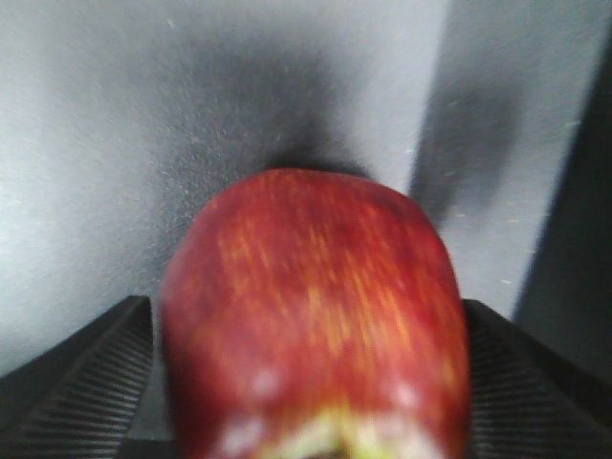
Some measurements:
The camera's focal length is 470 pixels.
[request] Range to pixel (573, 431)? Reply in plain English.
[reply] Pixel (573, 431) is at a depth of 0.071m.
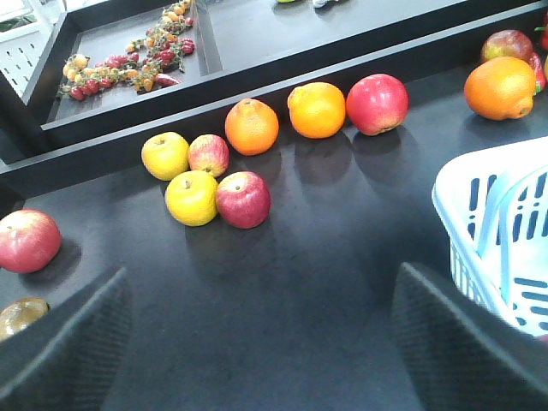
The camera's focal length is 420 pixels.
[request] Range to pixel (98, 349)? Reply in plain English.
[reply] Pixel (98, 349) is at a depth of 0.108m.
